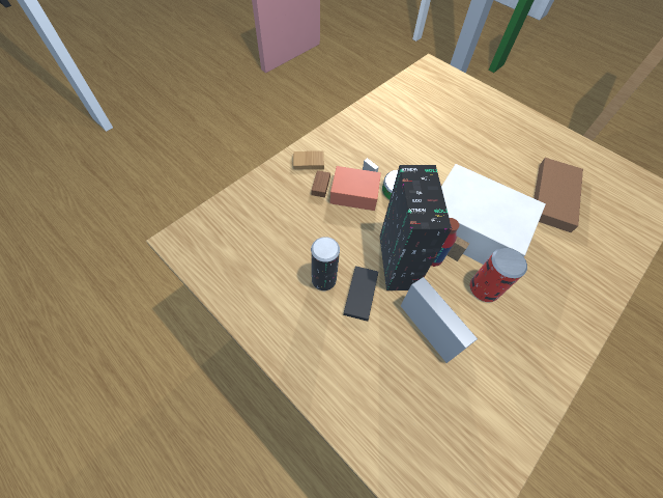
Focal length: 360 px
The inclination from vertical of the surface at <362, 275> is 90 deg.
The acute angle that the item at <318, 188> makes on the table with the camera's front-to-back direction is 7 deg.
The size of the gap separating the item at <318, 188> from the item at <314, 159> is 2cm.
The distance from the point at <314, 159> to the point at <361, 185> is 16cm.
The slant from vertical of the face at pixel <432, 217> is 90 deg.
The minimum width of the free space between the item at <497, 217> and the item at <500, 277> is 2cm.
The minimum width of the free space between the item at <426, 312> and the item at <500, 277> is 12cm.
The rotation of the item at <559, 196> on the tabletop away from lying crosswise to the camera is 67 deg.
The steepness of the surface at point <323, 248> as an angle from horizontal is 0 deg.
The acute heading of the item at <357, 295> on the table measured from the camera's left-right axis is 76 deg.
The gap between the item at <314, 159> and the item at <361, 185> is 4cm.
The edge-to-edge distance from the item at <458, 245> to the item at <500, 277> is 5cm.
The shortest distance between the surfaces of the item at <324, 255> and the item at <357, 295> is 3cm.
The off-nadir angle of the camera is 31 deg.
